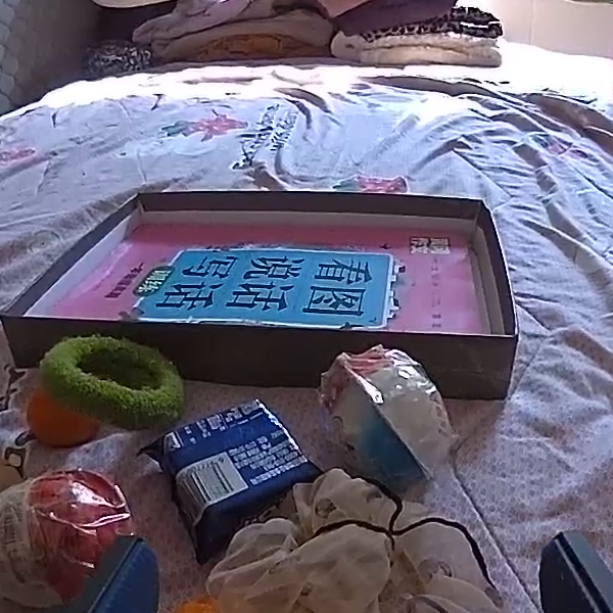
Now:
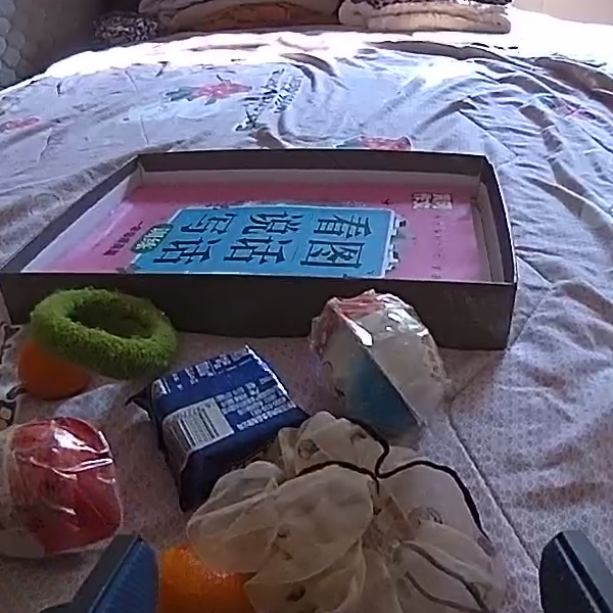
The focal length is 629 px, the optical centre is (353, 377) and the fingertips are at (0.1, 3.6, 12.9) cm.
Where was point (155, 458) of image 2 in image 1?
[168, 509]
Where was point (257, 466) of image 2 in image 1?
[275, 523]
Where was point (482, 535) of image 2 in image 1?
[490, 585]
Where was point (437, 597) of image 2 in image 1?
out of view
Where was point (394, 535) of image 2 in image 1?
[407, 587]
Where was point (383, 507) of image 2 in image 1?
[396, 561]
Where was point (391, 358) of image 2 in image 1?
[401, 415]
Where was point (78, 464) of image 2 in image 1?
[97, 519]
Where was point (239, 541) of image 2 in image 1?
[262, 599]
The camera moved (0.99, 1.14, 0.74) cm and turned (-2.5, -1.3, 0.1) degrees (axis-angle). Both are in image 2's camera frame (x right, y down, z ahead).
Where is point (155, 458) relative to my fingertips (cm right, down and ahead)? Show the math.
Same point in image 1: (168, 509)
Lens distortion: small
Corrected for the turn = (168, 509) rotated by (2.5, 1.3, -0.1) degrees = (185, 480)
Shift in x = 185 - 155 = 30 px
Pixels from centre = 185 - 353 = -168 px
Depth = (focal length * move right - pixels from centre * move ahead) / shift = (629 * 0.99 - (-168) * 0.74) / 30 = (622.71 - (-124.32)) / 30 = 747.03 / 30 = 24.9 cm
Right of the camera ≈ -8.2 cm
Down from the camera ≈ 3.3 cm
Offset = (right, down, depth) - fingertips = (-8.2, 3.3, 24.9) - (0.1, 3.6, 12.9) = (-8.3, -0.3, 12.0) cm
Would closing now pinch that exact spot? no
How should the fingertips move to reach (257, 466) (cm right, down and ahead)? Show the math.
Same point in image 1: (275, 523)
Lens distortion: small
Corrected for the turn = (275, 523) rotated by (2.5, 1.3, -0.1) degrees = (290, 494)
Shift in x = 290 - 257 = 33 px
Pixels from centre = 290 - 353 = -63 px
Depth = (focal length * move right - pixels from centre * move ahead) / shift = (629 * 0.99 - (-63) * 0.74) / 33 = (622.71 - (-46.62)) / 33 = 669.33 / 33 = 20.3 cm
Right of the camera = (x - centre x) * depth / focal length = (257 - 353) * 20.3 / 629 = -3.1 cm
Down from the camera = (y - centre y) * depth / focal length = (466 - 377) * 20.3 / 629 = 2.9 cm
Offset = (right, down, depth) - fingertips = (-3.1, 2.9, 20.3) - (0.1, 3.6, 12.9) = (-3.2, -0.7, 7.4) cm
Would closing now pinch that exact spot? no
